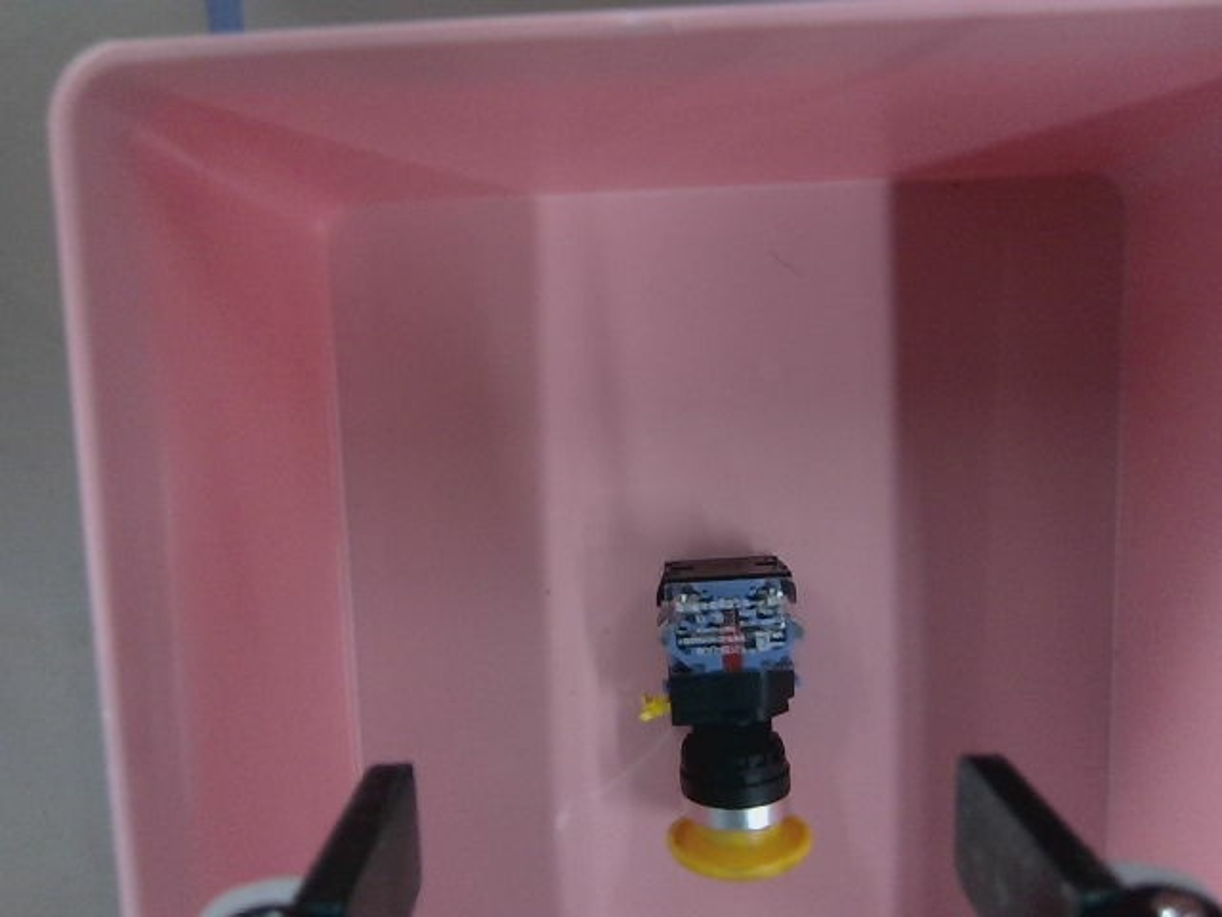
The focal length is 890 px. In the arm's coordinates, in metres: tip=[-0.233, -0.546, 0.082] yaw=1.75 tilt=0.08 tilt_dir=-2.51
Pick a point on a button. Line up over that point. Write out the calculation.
Button: at (734, 717)
Spot straight below the gripper: (673, 692)
Gap right in the picture ≈ 0.014 m
Gap up in the picture ≈ -0.007 m
Picture right, in the arm's axes = (cos(yaw), sin(yaw)) = (cos(1.75), sin(1.75)) = (-0.178, 0.984)
Picture up, in the arm's axes = (-sin(yaw), cos(yaw)) = (-0.984, -0.178)
Move = gap right × picture right + gap up × picture up = 0.014 × (-0.178, 0.984) + (-0.007) × (-0.984, -0.178) = (0.004, 0.015) m
Target = tip + move = (-0.233, -0.546) + (0.004, 0.015) = (-0.229, -0.531) m
Distance to move = √(0.004² + 0.015²) = 0.016 m
Lined up before the move (within 0.02 m)? 0.016 < 0.02, so yes
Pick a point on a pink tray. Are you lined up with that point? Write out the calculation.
Pink tray: at (96, 476)
Spot straight below the gripper: (673, 692)
Gap right in the picture ≈ -0.103 m
Gap up in the picture ≈ 0.057 m
Picture right, in the arm's axes = (cos(yaw), sin(yaw)) = (cos(1.75), sin(1.75)) = (-0.178, 0.984)
Picture up, in the arm's axes = (-sin(yaw), cos(yaw)) = (-0.984, -0.178)
Move = gap right × picture right + gap up × picture up = -0.103 × (-0.178, 0.984) + 0.057 × (-0.984, -0.178) = (-0.038, -0.111) m
Target = tip + move = (-0.233, -0.546) + (-0.038, -0.111) = (-0.271, -0.657) m
Distance to move = √((-0.038)² + (-0.111)²) = 0.117 m
Lined up (within 0.02 m)? 0.117 ≥ 0.02, so no
